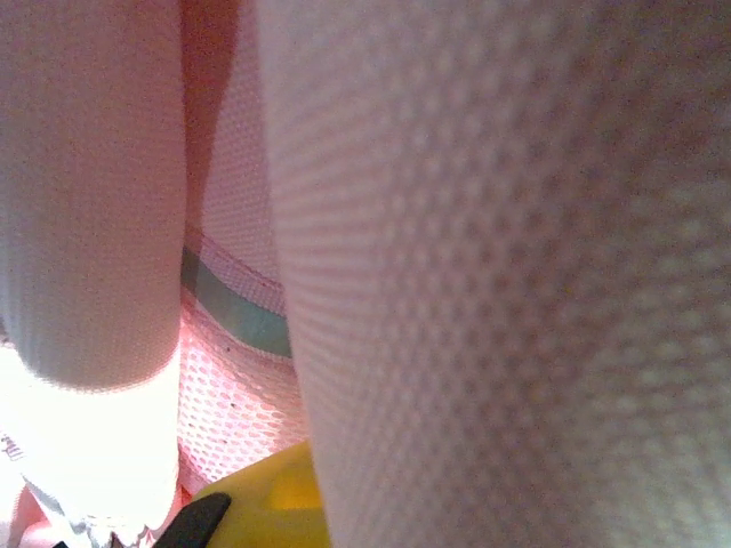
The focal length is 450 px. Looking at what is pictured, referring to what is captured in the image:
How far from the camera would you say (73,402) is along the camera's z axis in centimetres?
11.5

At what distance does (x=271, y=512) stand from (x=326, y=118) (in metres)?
0.051

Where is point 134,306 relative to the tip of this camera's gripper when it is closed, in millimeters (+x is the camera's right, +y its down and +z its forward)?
(-59, -28, 17)

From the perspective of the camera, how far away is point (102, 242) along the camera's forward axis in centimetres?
9.8

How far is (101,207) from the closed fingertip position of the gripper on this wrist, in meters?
0.076

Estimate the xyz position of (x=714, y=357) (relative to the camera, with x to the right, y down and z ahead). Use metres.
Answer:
(0.036, 0.008, 0.045)

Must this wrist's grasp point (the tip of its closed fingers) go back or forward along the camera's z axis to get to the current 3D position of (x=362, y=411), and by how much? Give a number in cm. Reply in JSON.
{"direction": "back", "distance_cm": 3.5}

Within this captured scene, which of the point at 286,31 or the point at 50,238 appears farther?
the point at 50,238

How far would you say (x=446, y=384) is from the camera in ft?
0.171

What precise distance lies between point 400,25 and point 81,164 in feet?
0.240

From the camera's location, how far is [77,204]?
91mm

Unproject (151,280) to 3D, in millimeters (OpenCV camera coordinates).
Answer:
(-53, 0, 112)

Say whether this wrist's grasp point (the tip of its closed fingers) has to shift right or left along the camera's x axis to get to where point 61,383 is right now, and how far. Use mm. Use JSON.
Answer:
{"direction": "left", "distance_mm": 76}

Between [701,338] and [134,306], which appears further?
[134,306]

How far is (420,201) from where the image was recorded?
0.049 metres

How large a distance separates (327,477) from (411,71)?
0.180 feet

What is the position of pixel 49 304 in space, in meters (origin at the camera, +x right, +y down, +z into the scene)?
(-0.069, 0.006, 0.098)

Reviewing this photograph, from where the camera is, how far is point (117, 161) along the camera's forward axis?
0.093 metres

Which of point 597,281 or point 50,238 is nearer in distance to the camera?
point 597,281

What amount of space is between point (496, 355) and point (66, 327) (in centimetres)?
9.8

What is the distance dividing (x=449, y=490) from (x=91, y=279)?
0.089m

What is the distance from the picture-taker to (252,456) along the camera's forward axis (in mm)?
132

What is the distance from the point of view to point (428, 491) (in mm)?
55

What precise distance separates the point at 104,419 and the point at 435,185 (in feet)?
0.390

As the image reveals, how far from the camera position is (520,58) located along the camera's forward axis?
0.140 ft
